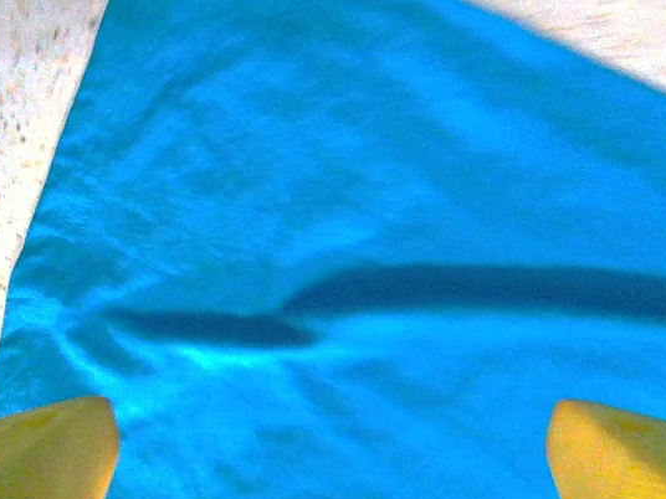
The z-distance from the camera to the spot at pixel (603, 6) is 20 cm.
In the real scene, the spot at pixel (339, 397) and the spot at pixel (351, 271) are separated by 6 cm, point to point.
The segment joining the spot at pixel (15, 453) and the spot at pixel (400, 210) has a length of 16 cm.
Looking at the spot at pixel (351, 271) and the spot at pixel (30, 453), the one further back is the spot at pixel (351, 271).
